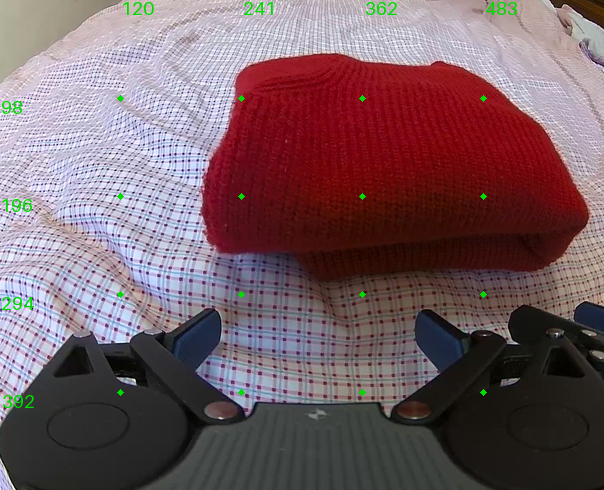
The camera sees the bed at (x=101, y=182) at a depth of 21.2 centimetres.
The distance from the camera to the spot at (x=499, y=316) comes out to 15.9 centimetres.
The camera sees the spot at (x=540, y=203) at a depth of 12.0 centimetres.
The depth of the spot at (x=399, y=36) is 43.9 centimetres.
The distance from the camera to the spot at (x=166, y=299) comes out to 16.4 centimetres.
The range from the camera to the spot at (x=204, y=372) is 14.2 centimetres.
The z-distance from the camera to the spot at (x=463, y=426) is 5.3 centimetres.
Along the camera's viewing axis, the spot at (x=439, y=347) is 10.7 centimetres out.
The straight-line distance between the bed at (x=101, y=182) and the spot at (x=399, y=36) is 48.8 centimetres.
